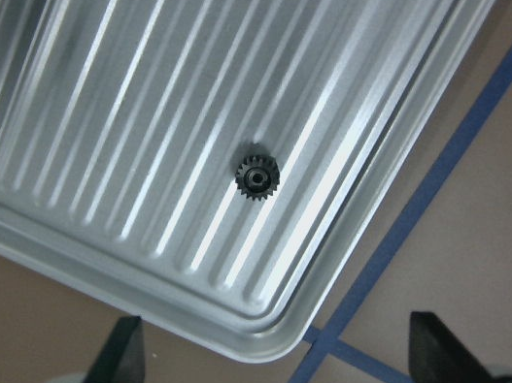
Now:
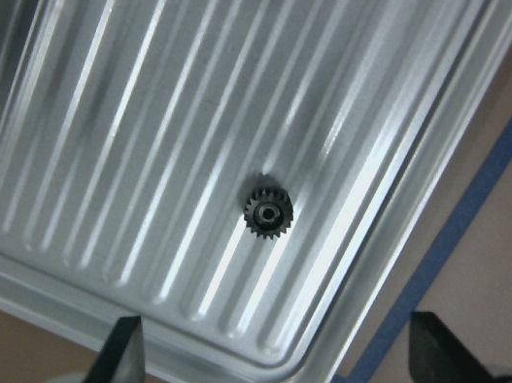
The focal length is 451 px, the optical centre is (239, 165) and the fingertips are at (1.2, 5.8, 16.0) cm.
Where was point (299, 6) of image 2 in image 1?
out of view
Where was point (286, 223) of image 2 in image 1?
[273, 186]
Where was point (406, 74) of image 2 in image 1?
[385, 57]
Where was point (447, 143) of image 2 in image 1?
[418, 119]
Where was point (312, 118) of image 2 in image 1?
[300, 94]
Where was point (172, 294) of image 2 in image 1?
[167, 249]
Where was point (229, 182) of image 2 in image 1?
[223, 149]
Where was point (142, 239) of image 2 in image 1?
[142, 199]
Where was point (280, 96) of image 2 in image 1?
[272, 72]
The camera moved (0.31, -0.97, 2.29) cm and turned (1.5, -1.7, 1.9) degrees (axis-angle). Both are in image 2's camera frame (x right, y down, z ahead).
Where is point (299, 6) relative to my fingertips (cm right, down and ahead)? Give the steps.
Match in image 1: out of view, so can't triangulate
Depth by eye ≈ 19.3 cm
Right of the camera = (x - centre x) × depth / focal length = (299 - 239) × 19.3 / 451 = 2.6 cm
Down from the camera = (y - centre y) × depth / focal length = (6 - 165) × 19.3 / 451 = -6.8 cm
Offset = (right, down, depth) - fingertips = (2.6, -6.8, 19.3) - (1.2, 5.8, 16.0) = (1.4, -12.6, 3.3) cm
Between the fingers? no
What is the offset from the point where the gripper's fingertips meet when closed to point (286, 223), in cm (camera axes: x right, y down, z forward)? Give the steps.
Match in image 1: (273, 186)
Lens distortion: small
Corrected for the turn = (273, 186) rotated by (-1.5, 1.7, -1.9) degrees = (287, 197)
Shift in y = 197 - 223 = -26 px
Pixels from centre = 197 - 165 = 32 px
Depth = (focal length × move down - pixels from centre × move ahead) / shift = (451 × (-0.97) - 32 × 2.29) / (-26) = (-437.47 - 73.28) / (-26) = -510.75 / (-26) = 19.6 cm
Right of the camera = (x - centre x) × depth / focal length = (286 - 239) × 19.6 / 451 = 2.0 cm
Down from the camera = (y - centre y) × depth / focal length = (223 - 165) × 19.6 / 451 = 2.5 cm
Offset = (right, down, depth) - fingertips = (2.0, 2.5, 19.6) - (1.2, 5.8, 16.0) = (0.8, -3.3, 3.6) cm
Between the fingers? no
